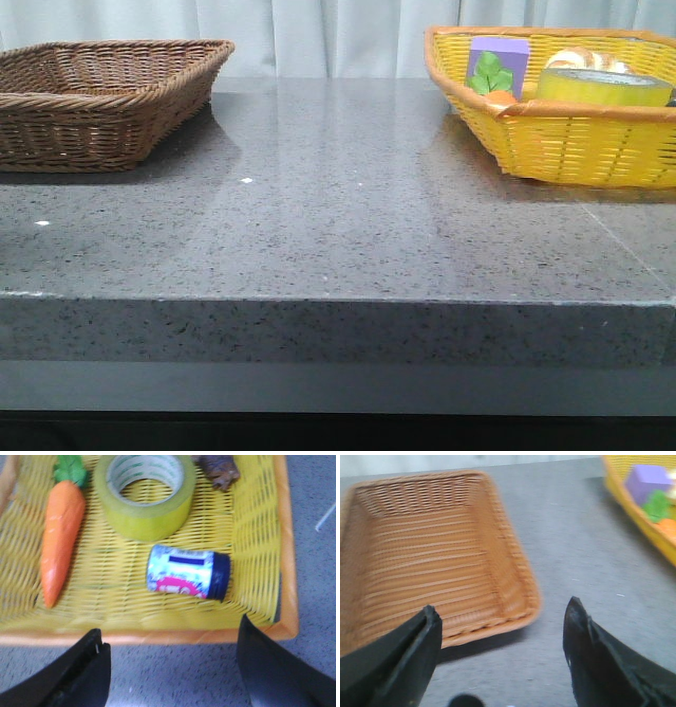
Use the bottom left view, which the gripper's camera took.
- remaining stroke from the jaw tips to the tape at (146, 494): 25.8 centimetres
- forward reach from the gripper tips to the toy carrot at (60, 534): 18.2 centimetres
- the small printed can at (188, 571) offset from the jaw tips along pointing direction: 13.1 centimetres
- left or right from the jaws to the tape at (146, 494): Left
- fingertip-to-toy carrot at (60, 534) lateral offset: 12.0 centimetres to the left
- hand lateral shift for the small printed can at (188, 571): 1.7 centimetres to the right
